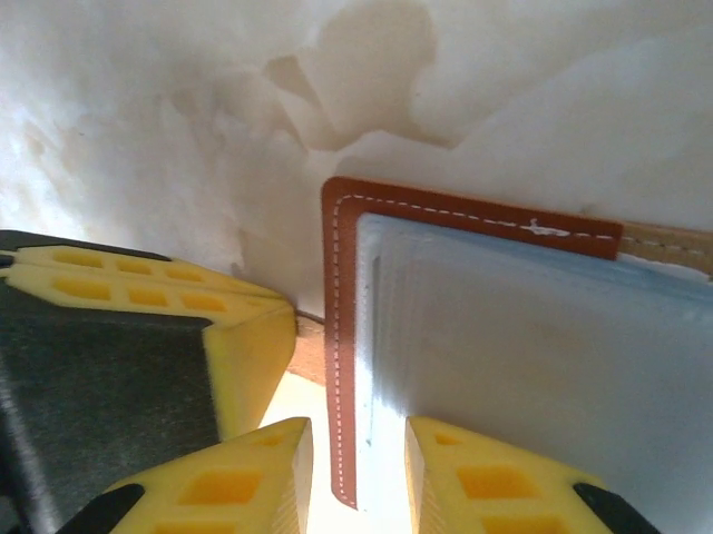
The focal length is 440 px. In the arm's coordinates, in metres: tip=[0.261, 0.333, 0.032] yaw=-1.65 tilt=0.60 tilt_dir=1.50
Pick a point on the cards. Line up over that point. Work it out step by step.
Cards: at (524, 345)
Where the gripper would land: (395, 396)
Error right in the image ~ 0.025 m
Error up in the image ~ 0.025 m
Image right, in the arm's axes = (cos(yaw), sin(yaw)) = (cos(-1.65), sin(-1.65)) = (-0.079, -0.997)
Image up, in the arm's axes = (-sin(yaw), cos(yaw)) = (0.997, -0.079)
Move = error right * image right + error up * image up = 0.025 * (-0.079, -0.997) + 0.025 * (0.997, -0.079) = (0.023, -0.027) m
New position = tip + move = (0.261, 0.333) + (0.023, -0.027) = (0.284, 0.306) m
Distance to move = sqrt(0.023**2 + (-0.027)**2) = 0.035 m
Lined up already (within 0.02 m)? 0.035 >= 0.02, so no
